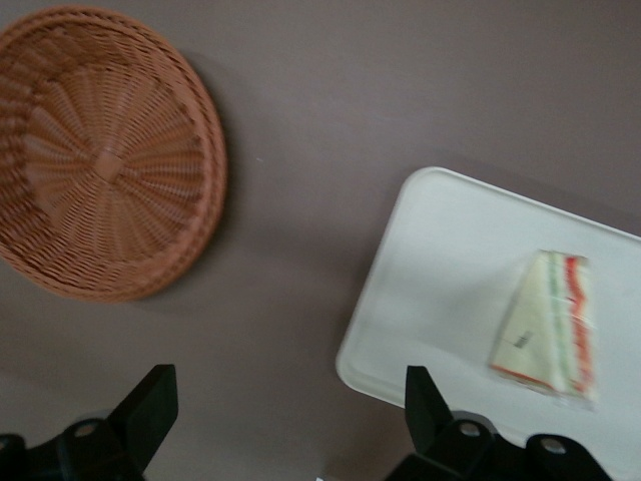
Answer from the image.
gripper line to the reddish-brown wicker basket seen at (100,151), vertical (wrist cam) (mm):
up by 111
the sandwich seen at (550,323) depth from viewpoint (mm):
414
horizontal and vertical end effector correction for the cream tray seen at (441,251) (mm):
right by 139 and up by 5
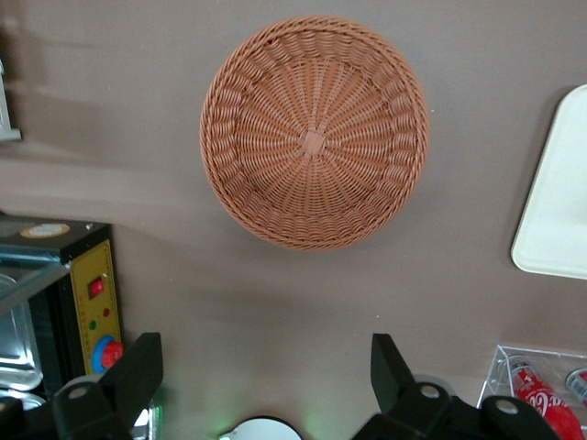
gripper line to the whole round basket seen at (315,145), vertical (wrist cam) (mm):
up by 106
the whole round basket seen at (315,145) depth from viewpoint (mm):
498
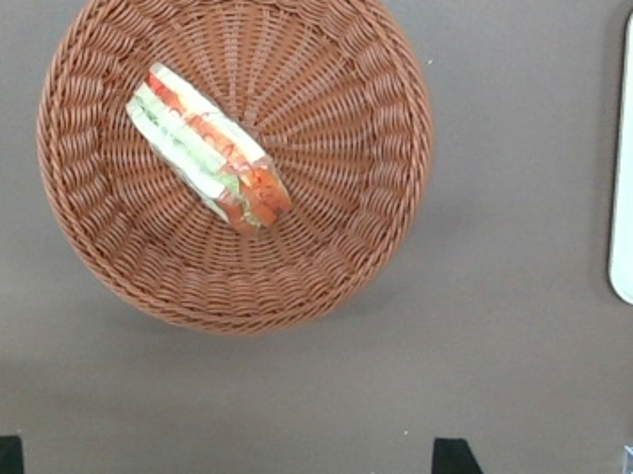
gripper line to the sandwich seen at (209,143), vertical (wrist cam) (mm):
up by 57
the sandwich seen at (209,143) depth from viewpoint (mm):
462
